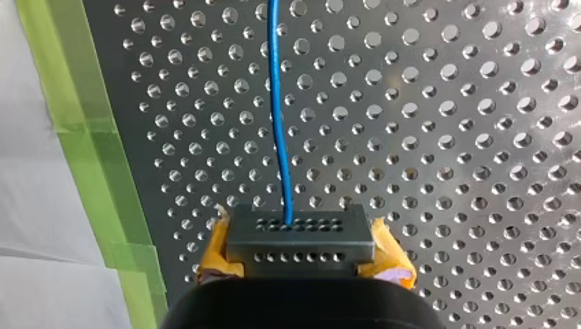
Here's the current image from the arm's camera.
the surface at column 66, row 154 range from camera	30.6 cm
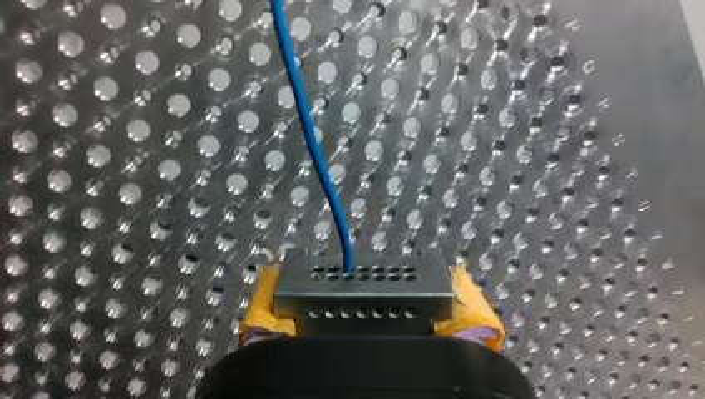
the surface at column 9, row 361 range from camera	23.3 cm
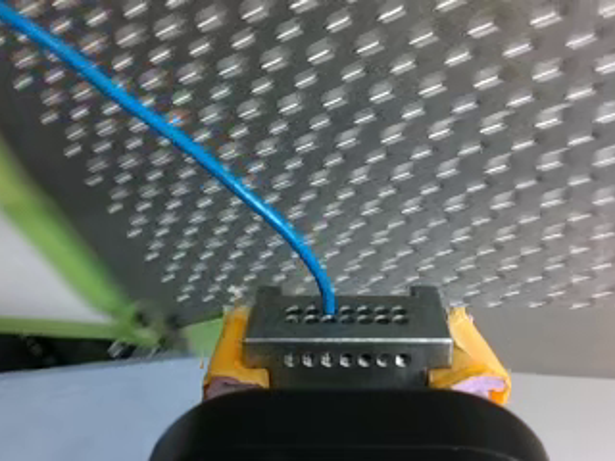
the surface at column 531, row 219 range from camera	24.9 cm
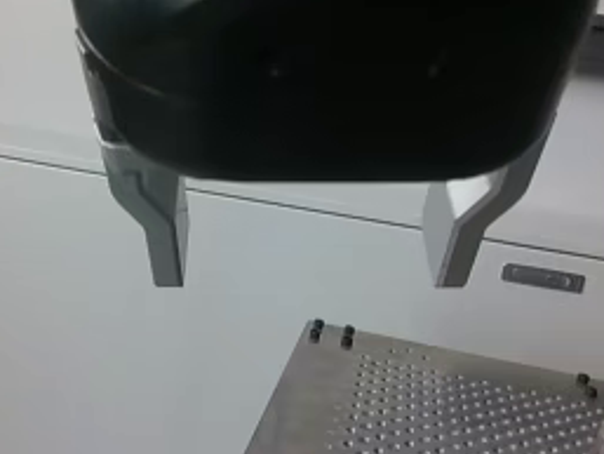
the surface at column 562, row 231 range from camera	115.7 cm
